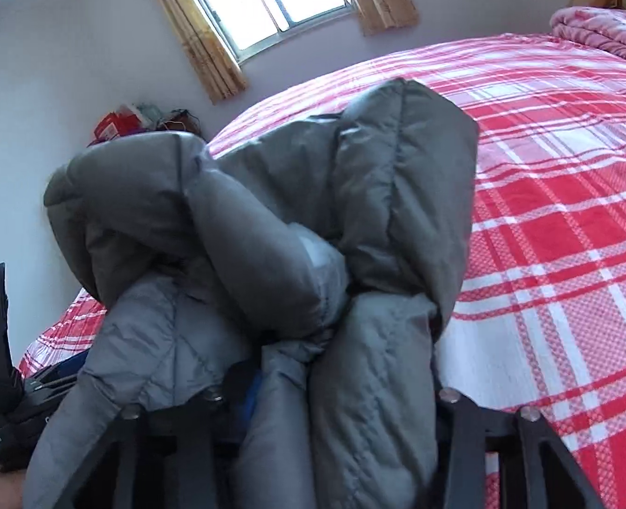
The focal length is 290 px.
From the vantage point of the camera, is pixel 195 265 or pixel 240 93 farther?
pixel 240 93

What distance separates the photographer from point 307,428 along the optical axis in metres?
0.076

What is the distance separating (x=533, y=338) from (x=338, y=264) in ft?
0.261

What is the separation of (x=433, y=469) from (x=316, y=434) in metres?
0.036

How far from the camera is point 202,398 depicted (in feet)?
0.251

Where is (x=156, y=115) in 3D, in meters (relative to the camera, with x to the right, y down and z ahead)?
(-1.203, -1.070, 1.758)

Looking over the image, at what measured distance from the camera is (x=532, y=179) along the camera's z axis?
0.132 metres

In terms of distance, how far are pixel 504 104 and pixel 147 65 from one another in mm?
2320

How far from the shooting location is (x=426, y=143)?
0.314ft

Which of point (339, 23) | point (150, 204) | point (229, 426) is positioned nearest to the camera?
point (229, 426)

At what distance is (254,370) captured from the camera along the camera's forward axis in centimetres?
9.1

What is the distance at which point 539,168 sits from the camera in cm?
13.6

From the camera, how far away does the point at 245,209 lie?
86 mm

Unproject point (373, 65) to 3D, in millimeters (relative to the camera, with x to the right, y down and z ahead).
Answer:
(170, -565, 699)

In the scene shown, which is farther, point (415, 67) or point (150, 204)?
point (415, 67)

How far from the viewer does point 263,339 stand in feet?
0.334

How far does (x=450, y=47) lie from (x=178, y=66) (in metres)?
1.805

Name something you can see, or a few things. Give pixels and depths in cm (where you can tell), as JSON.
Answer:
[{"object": "folded pink quilt", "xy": [615, 34]}, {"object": "jacket", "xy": [289, 276], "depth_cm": 8.3}]
